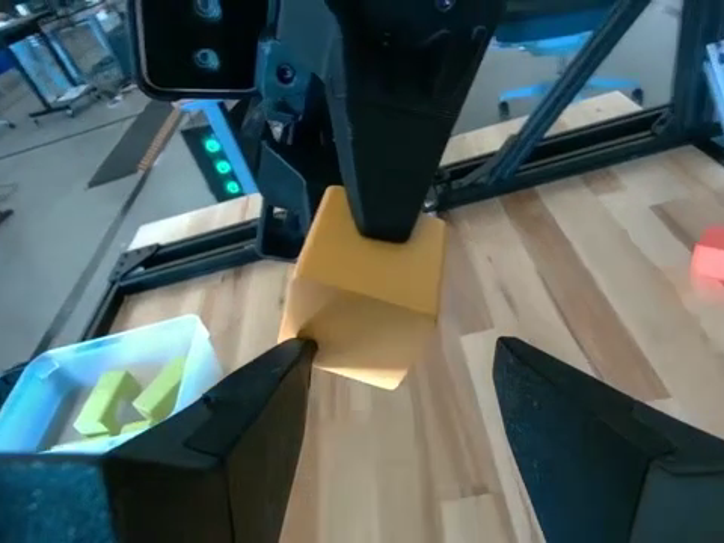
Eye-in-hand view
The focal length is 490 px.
**Question:** how far away is the surface at (67, 284) from the camera in this shot
I need it in inches. Round it. Number only.
**Answer:** 103

**Question:** Tell me the distance from the viewpoint to the surface at (288, 181). I need it in inches. Round it. Number only.
**Answer:** 7

**Question:** How far from the camera would you say the surface at (233, 190) is, in inches? Round it. Number only.
**Answer:** 100

**Question:** Compute the depth of the surface at (138, 21) in camera coordinates. I need it in inches. Round it. Number only.
**Answer:** 5

**Question:** What's the depth to the surface at (147, 62), in inches? Round it. Number only.
**Answer:** 6

